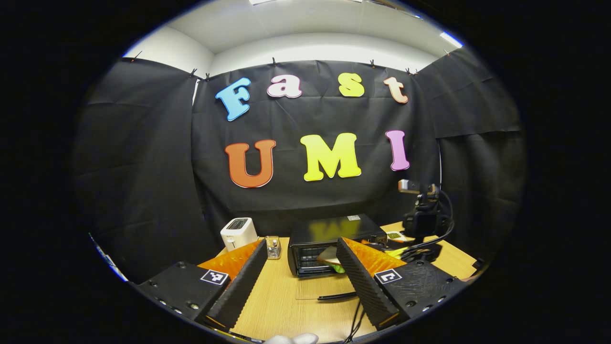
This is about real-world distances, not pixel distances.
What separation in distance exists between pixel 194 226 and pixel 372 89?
1502 millimetres

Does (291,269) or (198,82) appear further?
(198,82)

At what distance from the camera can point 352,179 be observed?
0.810 meters

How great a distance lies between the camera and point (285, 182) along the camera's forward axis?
80.9cm

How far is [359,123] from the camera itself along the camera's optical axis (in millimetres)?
816

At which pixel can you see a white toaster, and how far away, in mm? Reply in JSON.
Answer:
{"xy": [239, 232], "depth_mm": 547}

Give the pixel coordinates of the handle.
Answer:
[336,296]

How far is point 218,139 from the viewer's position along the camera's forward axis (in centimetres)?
78.9

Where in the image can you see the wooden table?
[287,301]

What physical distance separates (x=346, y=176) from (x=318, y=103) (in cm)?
50.4

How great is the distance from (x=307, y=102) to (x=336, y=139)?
30.3 centimetres

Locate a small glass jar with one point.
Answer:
[273,246]

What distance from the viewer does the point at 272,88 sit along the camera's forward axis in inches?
30.42

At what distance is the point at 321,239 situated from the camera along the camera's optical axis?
427 mm

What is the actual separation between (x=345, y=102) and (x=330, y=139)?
0.951 feet

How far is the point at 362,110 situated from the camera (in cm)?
80.7

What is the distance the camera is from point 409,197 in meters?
0.819

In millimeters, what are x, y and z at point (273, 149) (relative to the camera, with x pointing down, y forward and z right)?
(-164, 811, -164)

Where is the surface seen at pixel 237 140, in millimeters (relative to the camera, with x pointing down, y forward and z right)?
(-230, 802, -381)

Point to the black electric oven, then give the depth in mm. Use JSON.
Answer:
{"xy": [329, 228], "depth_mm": 504}

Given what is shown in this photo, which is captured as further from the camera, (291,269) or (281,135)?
(281,135)
